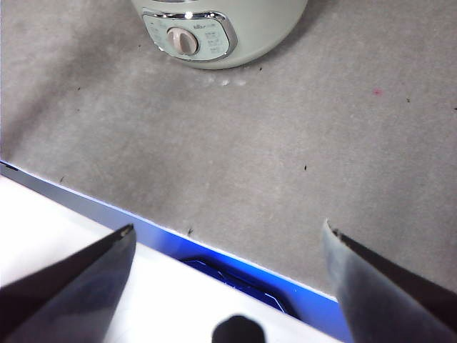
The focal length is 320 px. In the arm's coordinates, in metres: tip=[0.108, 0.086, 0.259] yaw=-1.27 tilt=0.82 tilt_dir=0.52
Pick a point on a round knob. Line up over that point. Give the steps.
Round knob: at (183, 41)
Going straight down, the gripper lands at: (284, 291)
Offset right in the image ≈ -0.098 m
Offset up in the image ≈ 0.274 m
Image right, in the arm's axes = (cos(yaw), sin(yaw)) = (cos(-1.27), sin(-1.27)) = (0.296, -0.955)
Image up, in the arm's axes = (-sin(yaw), cos(yaw)) = (0.955, 0.296)
Move = offset right × image right + offset up × image up = -0.098 × (0.296, -0.955) + 0.274 × (0.955, 0.296) = (0.233, 0.175) m
New position = tip + move = (0.108, 0.086) + (0.233, 0.175) = (0.341, 0.261) m
Distance to move = √(0.233² + 0.175²) = 0.291 m
Lined up already (within 0.02 m)? 0.291 ≥ 0.02, so no
